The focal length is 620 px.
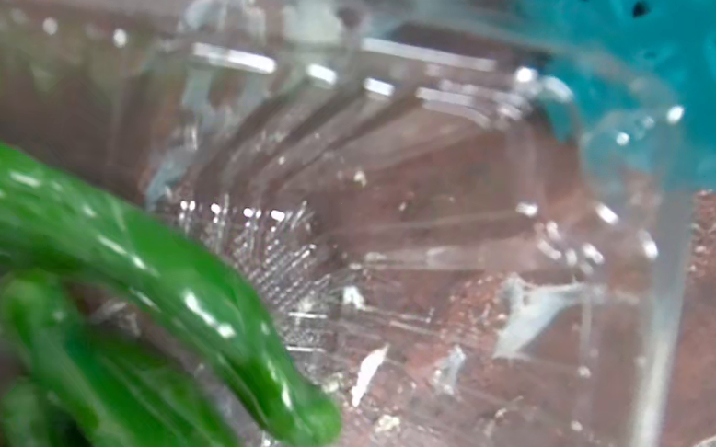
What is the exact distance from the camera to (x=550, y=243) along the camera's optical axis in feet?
0.452

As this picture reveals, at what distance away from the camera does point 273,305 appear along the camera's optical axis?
113 mm

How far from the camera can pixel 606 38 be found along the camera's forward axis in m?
0.114

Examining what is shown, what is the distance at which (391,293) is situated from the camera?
12.3 centimetres

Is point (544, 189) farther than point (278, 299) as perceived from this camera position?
Yes

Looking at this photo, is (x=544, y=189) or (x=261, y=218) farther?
(x=544, y=189)

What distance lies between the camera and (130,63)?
10.3 centimetres

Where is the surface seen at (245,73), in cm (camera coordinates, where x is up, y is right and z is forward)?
(2.4, -2.1, 11.2)

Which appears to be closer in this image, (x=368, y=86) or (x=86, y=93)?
(x=86, y=93)

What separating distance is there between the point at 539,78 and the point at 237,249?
0.217 ft

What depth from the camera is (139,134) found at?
0.104m

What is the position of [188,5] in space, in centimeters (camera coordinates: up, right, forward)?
(3.4, -2.9, 10.8)

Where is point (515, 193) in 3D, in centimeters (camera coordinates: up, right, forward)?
(0.4, 2.9, 13.4)

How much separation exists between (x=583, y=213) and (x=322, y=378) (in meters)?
0.063

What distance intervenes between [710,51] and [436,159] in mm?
43

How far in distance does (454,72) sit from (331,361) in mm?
56

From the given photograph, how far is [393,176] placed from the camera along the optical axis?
123 millimetres

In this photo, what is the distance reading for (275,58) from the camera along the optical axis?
0.374ft

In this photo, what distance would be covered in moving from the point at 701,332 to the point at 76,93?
0.139m

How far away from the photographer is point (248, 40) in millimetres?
112
